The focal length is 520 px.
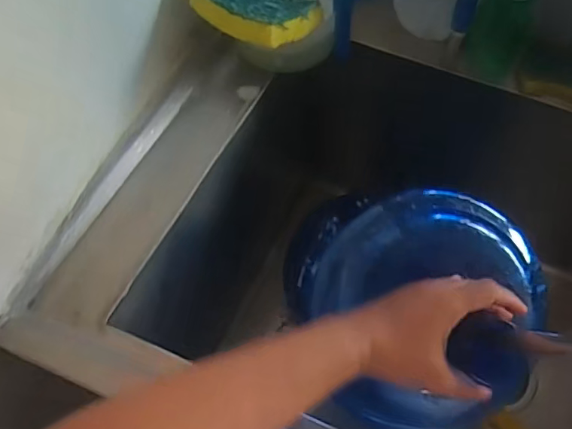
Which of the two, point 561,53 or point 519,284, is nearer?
point 519,284

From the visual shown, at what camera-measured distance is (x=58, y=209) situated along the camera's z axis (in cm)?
54.5

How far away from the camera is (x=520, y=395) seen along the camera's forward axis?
0.834 m

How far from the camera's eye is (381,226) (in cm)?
50.7

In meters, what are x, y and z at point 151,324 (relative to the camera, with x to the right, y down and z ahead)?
(-0.146, 0.122, 0.606)

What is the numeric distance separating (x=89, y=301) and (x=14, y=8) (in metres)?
0.265

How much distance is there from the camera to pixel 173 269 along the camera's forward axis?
60.5 cm

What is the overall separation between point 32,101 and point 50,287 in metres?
0.181

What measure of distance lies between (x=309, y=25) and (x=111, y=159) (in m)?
0.268

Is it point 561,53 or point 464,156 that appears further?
point 464,156

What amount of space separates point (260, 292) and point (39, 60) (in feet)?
1.929

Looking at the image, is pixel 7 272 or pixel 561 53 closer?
pixel 7 272

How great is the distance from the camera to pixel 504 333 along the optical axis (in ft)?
1.323

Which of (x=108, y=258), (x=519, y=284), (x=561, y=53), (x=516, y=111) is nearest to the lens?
(x=519, y=284)

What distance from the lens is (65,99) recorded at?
504 mm

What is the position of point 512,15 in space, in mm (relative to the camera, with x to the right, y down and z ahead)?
(280, -246, 603)

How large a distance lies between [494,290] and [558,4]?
0.558m

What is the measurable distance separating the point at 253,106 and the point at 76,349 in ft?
1.088

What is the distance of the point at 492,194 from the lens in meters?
0.931

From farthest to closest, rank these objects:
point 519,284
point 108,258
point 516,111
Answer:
point 516,111 > point 108,258 > point 519,284

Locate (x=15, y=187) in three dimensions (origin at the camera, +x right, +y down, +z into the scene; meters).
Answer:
(-0.233, -0.024, 0.484)

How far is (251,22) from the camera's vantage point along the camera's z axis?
56.6 cm

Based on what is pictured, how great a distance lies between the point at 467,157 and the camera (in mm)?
921
